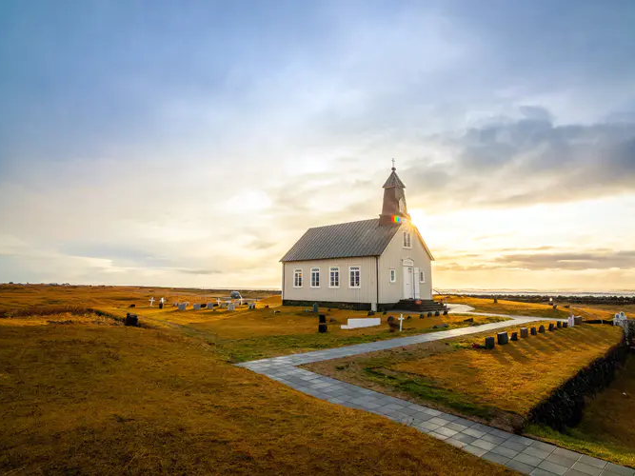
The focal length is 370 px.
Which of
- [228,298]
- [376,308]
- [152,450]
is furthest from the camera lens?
[228,298]

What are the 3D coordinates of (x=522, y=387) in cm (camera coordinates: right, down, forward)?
(571, 419, 1000)

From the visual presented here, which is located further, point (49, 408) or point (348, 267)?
point (348, 267)

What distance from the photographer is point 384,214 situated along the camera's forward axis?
33052 millimetres

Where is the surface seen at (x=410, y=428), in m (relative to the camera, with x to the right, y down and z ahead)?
(1.79, 3.65, 6.93)

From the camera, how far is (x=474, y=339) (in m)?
16.9

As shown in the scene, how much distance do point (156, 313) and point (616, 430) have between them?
2905 centimetres

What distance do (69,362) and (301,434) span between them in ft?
22.1

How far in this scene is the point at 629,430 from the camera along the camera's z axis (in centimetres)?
1063

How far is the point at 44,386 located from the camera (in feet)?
26.3

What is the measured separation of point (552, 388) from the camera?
1001 centimetres

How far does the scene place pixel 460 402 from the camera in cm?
862

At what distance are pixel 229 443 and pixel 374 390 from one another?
4627 mm

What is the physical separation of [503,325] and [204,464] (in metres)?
22.0

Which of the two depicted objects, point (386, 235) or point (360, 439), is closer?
point (360, 439)

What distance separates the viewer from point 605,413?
11895 millimetres

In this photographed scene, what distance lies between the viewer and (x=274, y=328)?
2142 centimetres

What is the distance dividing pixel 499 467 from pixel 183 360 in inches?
351

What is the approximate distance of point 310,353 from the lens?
13831mm

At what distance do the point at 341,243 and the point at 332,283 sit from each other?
12.5ft

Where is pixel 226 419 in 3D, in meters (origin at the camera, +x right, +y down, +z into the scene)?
(-1.71, 3.43, 6.98)

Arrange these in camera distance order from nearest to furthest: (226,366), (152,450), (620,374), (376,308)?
(152,450) → (226,366) → (620,374) → (376,308)
